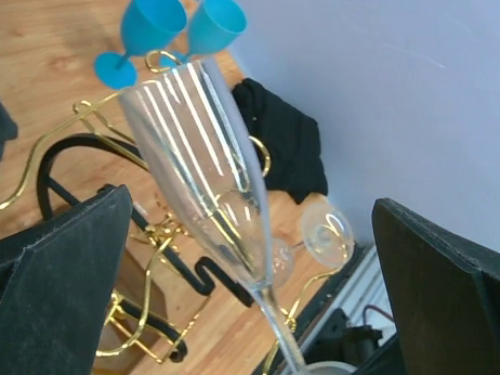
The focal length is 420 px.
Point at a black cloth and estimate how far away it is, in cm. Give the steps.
Location: (288, 132)
Edges: (268, 90), (307, 196)
Apparent span = sqrt((307 - 268)^2 + (196 - 90)^2) = 113 px
Actual span: about 22.6 cm
Distance = focal length * actual span / apparent span = 420 * 22.6 / 113 = 84.0 cm
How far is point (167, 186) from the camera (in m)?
0.205
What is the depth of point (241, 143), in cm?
20.7
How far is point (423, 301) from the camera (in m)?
0.102
